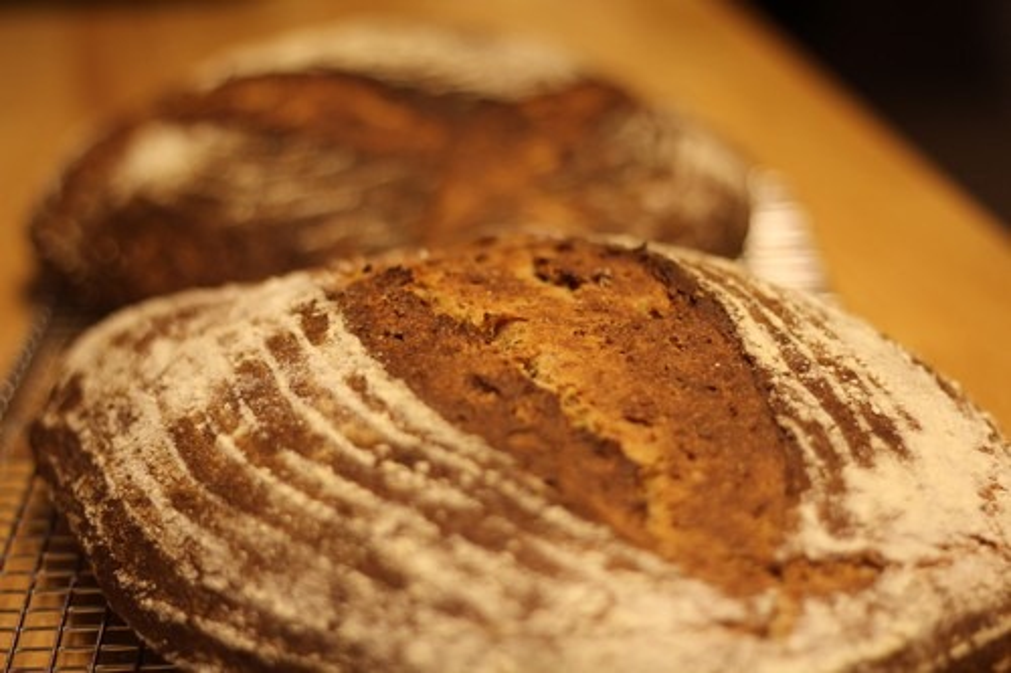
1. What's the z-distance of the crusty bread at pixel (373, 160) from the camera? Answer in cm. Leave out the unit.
55.0
